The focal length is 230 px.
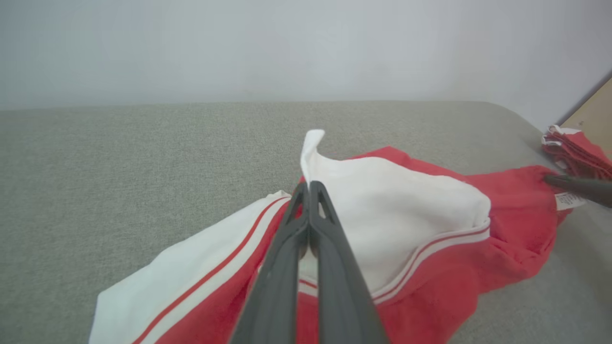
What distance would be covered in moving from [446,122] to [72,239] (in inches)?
19.25

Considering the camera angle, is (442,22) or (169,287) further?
(442,22)

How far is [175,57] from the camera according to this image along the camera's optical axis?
386 millimetres

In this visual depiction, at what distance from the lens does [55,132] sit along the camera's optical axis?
229 mm

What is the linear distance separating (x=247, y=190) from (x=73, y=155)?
0.172 metres

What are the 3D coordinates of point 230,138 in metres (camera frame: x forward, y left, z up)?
(0.260, 0.084, 0.049)

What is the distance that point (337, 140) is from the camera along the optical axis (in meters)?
0.291

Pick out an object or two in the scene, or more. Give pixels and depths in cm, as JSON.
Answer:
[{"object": "pale wall", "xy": [287, 48], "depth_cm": 43.5}]

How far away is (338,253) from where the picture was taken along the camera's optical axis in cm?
7.1

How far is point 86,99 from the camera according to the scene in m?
0.384

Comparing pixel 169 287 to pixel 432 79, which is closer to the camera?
pixel 169 287

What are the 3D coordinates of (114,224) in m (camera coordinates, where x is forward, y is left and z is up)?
(0.170, 0.145, -0.033)

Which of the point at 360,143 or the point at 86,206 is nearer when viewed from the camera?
the point at 86,206

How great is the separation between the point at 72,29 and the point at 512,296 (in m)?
0.633

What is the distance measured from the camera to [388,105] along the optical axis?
1.326ft

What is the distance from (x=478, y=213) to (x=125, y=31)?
50.9 centimetres

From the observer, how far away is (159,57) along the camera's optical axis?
379 millimetres

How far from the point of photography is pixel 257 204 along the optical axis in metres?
0.174
